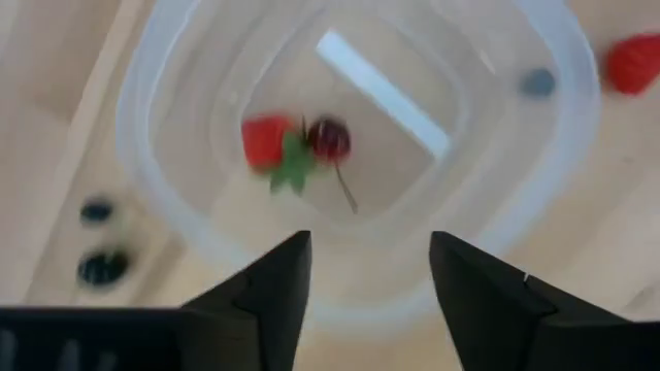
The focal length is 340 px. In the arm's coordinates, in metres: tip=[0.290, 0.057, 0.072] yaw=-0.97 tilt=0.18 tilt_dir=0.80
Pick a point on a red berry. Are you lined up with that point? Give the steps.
Red berry: pixel (633, 57)
Spot straight below the gripper: (356, 198)
Offset right in the image ≈ 0.126 m
Offset up in the image ≈ 0.070 m
Image right, in the arm's axes = (cos(yaw), sin(yaw)) = (cos(-0.97), sin(-0.97)) = (0.565, -0.825)
Image up, in the arm's axes = (-sin(yaw), cos(yaw)) = (0.825, 0.565)
Move = offset right × image right + offset up × image up = 0.126 × (0.565, -0.825) + 0.070 × (0.825, 0.565) = (0.129, -0.064) m
New position = tip + move = (0.290, 0.057) + (0.129, -0.064) = (0.419, -0.007) m
Length of the move = √(0.129² + (-0.064)²) = 0.144 m
Lined up (within 0.02 m)? 0.144 ≥ 0.02, so no
